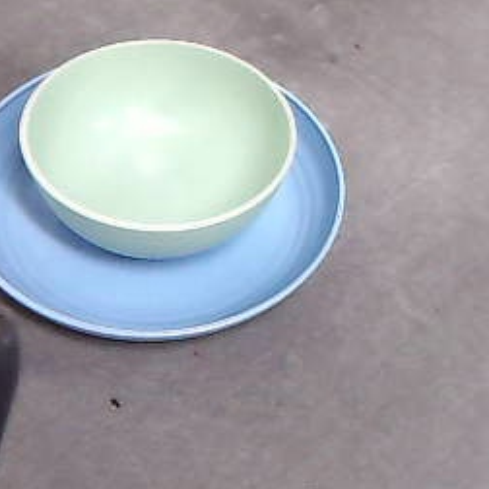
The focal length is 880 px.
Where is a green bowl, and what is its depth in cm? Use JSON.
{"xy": [154, 142], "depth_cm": 51.2}
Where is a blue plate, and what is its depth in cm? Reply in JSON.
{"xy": [86, 288], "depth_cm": 44.2}
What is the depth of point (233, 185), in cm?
49.0
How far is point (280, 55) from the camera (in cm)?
60.1
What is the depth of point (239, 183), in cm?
49.0
